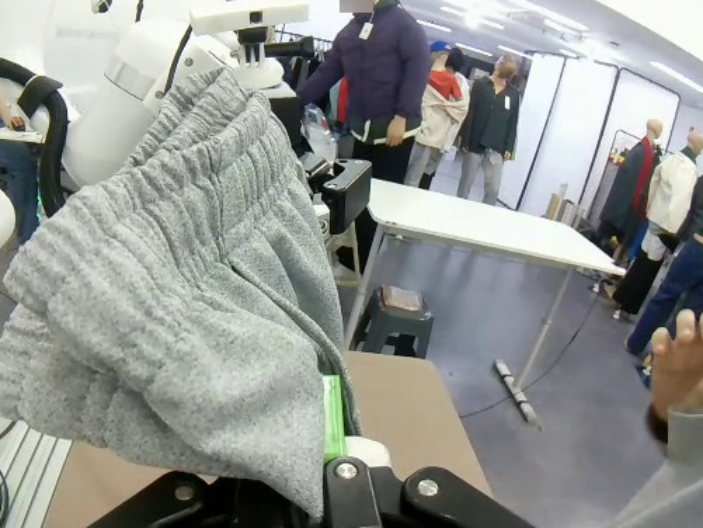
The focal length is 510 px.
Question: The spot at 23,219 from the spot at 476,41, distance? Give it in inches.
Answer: Measured in 3D, the distance from the spot at 23,219 to the spot at 476,41 is 237.5 inches.

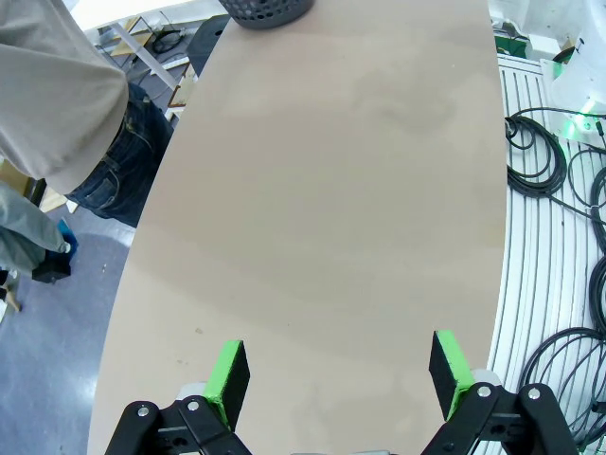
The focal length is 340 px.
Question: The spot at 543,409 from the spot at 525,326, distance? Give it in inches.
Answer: Measured in 3D, the distance from the spot at 543,409 to the spot at 525,326 is 21.2 inches.

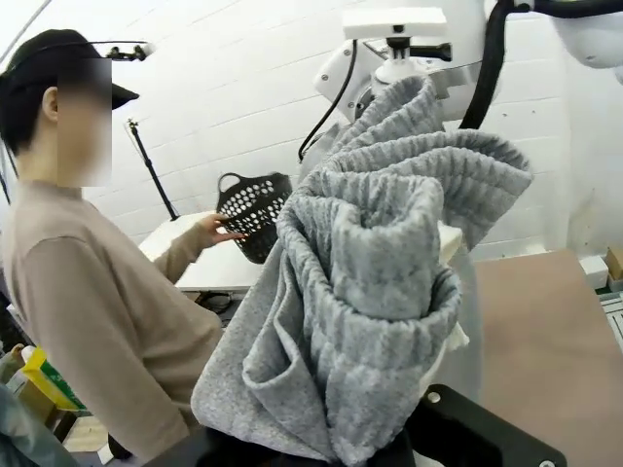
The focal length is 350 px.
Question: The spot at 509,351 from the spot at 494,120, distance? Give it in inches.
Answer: Measured in 3D, the distance from the spot at 509,351 to the spot at 494,120 is 48.5 inches.

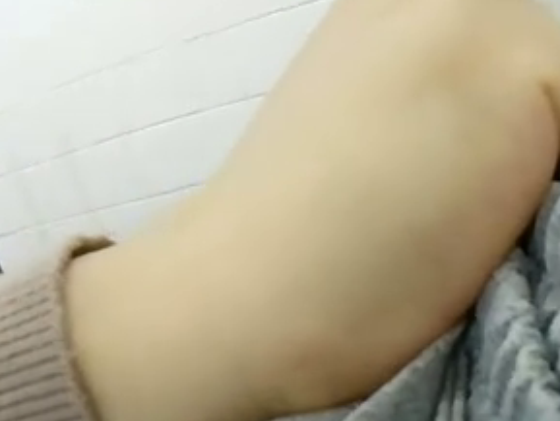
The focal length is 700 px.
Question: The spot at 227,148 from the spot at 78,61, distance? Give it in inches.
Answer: Measured in 3D, the distance from the spot at 227,148 to the spot at 78,61 is 19.9 inches.

